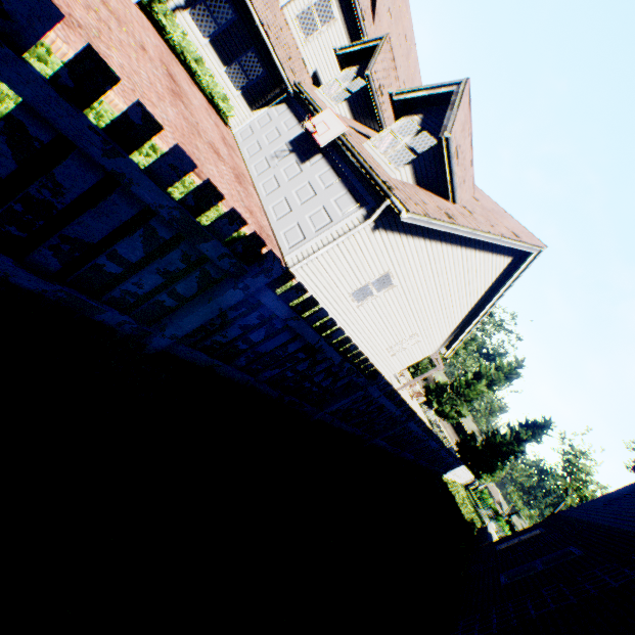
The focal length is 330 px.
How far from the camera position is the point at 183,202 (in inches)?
66.3

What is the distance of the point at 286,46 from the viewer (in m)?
12.9

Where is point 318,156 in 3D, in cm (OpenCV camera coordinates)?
(4, -552, 1123)

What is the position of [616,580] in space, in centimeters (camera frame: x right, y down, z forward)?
(386, 339, 419)

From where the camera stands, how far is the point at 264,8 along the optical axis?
1163 centimetres

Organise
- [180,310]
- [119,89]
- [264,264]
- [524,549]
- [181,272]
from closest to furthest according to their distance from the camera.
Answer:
[264,264] → [180,310] → [181,272] → [119,89] → [524,549]

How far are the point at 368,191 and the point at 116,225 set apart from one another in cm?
870

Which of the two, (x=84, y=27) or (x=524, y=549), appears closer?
(x=84, y=27)

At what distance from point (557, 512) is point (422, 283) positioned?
1067cm

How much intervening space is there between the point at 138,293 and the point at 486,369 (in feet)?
148

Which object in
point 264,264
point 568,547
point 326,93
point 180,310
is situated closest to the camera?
point 264,264

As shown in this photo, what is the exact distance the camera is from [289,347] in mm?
3055

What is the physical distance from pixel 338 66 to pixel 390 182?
27.4 ft

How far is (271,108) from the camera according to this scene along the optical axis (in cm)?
1424

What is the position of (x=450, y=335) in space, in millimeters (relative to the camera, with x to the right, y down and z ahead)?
(6507, 904, 15931)

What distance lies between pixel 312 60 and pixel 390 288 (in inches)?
424

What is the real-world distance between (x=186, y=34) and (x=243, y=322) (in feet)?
48.1

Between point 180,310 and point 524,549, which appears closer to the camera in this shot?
point 180,310

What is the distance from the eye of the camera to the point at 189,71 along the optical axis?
12523 mm

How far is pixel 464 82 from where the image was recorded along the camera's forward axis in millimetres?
9127

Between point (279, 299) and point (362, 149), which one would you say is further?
point (362, 149)

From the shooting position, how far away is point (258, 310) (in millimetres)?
2511

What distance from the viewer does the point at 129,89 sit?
5.72 meters
